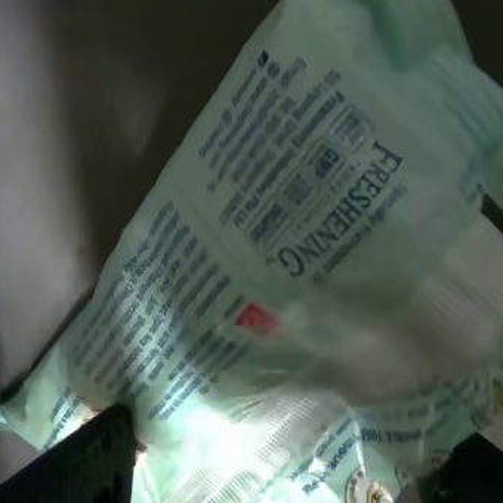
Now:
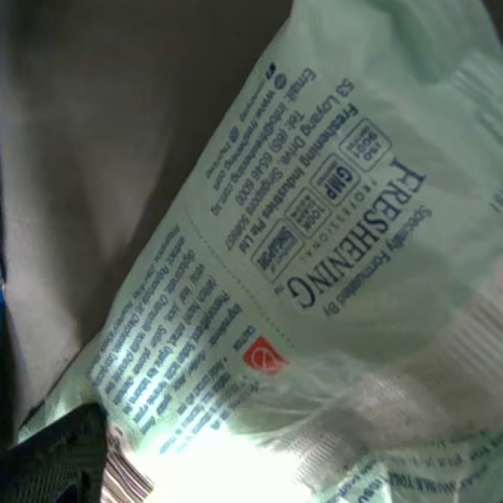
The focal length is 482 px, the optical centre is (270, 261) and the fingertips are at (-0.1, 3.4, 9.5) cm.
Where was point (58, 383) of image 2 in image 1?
[42, 359]
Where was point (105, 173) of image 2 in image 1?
[79, 149]
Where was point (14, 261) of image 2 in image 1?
out of view
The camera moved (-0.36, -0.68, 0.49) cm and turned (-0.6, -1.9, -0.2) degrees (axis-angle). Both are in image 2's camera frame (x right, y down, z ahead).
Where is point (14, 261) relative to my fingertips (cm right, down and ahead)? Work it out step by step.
In image 1: out of view, so can't triangulate
Depth by eye: about 9.3 cm
Right of the camera = (x - centre x) * depth / focal length = (14 - 270) * 9.3 / 482 = -4.9 cm
Down from the camera = (y - centre y) * depth / focal length = (261 - 261) * 9.3 / 482 = 0.0 cm
Offset = (right, down, depth) - fingertips = (-4.9, 0.0, 9.3) - (-0.1, 3.4, 9.5) = (-4.8, -3.4, -0.2) cm
Between the fingers? no
